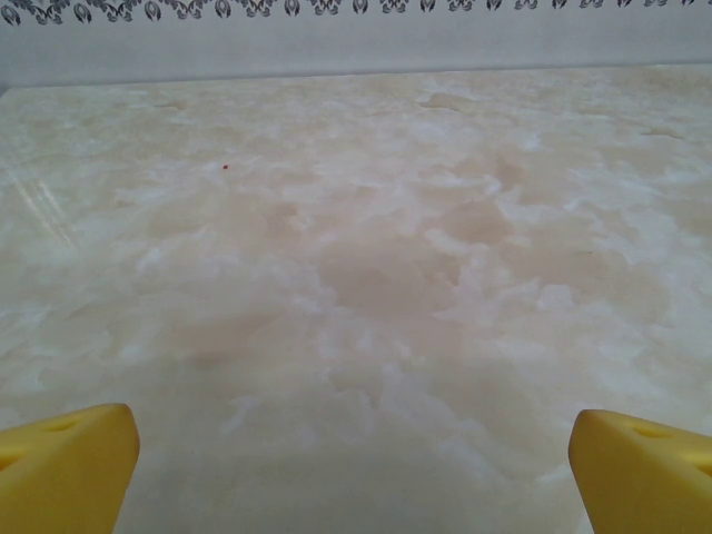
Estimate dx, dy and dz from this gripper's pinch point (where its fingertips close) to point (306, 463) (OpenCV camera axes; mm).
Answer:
(-16, 36, 64)

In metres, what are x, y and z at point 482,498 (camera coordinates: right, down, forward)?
(0.046, 0.078, 0.149)

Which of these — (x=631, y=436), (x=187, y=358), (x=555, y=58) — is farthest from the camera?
(x=555, y=58)

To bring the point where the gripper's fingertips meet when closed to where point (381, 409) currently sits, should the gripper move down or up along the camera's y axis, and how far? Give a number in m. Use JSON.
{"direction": "down", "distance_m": 0.020}

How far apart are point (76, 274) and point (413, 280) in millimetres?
173

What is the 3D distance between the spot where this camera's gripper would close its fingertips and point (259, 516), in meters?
0.078

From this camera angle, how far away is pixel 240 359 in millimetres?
188

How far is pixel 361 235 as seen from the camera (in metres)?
0.240

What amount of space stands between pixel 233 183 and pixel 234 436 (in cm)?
16.4

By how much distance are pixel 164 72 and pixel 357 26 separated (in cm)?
18.5

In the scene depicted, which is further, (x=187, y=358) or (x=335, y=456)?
(x=187, y=358)

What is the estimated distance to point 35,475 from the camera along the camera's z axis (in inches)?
2.57

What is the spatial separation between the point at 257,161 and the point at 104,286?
0.412 ft

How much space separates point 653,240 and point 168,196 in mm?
279

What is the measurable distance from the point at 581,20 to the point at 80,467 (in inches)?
19.47

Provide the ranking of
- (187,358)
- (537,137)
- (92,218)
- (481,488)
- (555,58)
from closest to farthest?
(481,488)
(187,358)
(92,218)
(537,137)
(555,58)

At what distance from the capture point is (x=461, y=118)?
1.072ft

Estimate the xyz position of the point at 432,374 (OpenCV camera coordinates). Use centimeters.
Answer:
(3.5, 4.3, 18.2)

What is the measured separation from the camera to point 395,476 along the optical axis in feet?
0.507

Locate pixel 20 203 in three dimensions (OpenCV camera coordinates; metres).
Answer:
(-0.201, -0.041, 0.265)

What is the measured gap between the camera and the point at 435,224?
0.246m

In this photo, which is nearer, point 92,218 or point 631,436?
point 631,436

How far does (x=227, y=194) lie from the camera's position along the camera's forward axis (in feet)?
0.878

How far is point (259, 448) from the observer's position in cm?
16.2

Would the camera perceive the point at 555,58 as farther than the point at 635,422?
Yes

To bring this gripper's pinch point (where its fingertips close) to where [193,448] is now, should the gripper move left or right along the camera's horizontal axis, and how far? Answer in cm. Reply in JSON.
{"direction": "left", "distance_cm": 5.9}

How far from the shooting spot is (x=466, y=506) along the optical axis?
147mm
